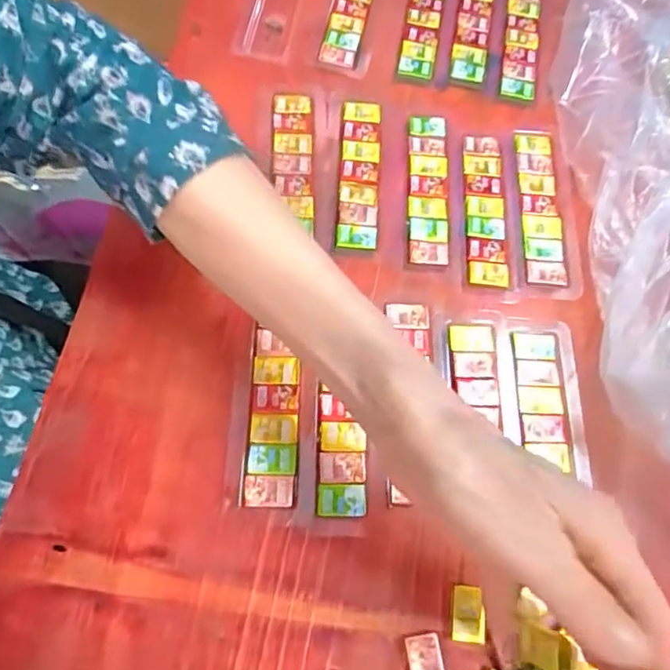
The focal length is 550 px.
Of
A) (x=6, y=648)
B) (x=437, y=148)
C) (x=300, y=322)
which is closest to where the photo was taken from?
(x=300, y=322)

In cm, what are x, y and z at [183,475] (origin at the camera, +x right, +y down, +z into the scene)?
(-8.2, 7.7, 29.7)

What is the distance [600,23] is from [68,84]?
0.370m

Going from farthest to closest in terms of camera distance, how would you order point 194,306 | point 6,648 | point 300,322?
1. point 194,306
2. point 6,648
3. point 300,322

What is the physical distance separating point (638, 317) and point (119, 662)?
1.079 feet

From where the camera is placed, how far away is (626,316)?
31.5 cm

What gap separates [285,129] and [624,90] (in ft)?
0.779

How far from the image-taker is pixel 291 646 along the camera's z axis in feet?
0.878

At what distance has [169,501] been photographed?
11.45 inches

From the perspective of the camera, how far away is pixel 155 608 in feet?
0.883

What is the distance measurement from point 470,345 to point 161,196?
0.630 feet

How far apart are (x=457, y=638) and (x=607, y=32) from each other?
1.370 ft

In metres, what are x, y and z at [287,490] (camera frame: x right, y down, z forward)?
(-0.025, 0.083, 0.288)

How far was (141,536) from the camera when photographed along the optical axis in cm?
28.2

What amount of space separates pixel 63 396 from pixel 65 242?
0.891 feet

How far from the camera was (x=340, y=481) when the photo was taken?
0.292m

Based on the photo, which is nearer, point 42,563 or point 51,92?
point 51,92

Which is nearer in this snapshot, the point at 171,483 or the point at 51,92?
the point at 51,92

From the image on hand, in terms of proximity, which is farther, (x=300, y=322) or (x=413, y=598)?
(x=413, y=598)

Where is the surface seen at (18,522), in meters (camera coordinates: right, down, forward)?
(-0.163, 0.097, 0.280)

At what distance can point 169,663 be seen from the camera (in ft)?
0.853

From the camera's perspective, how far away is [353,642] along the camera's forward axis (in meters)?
0.270

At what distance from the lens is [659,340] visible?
0.297m
